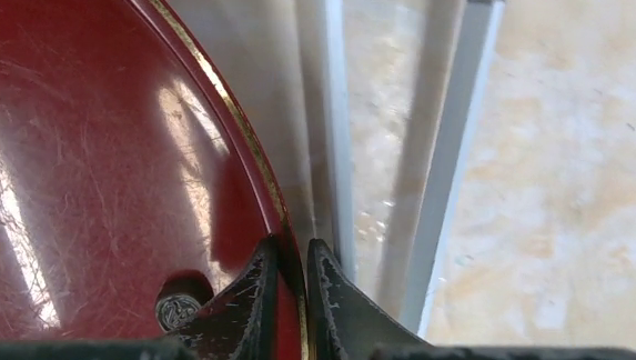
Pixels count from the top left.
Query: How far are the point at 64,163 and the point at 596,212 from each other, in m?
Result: approx. 0.173 m
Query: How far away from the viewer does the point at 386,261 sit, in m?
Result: approx. 0.163 m
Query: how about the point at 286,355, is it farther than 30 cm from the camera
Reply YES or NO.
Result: NO
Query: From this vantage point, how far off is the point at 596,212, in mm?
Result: approx. 162 mm
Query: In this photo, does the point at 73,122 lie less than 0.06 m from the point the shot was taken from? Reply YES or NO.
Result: NO
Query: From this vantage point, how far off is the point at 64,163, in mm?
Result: approx. 144 mm
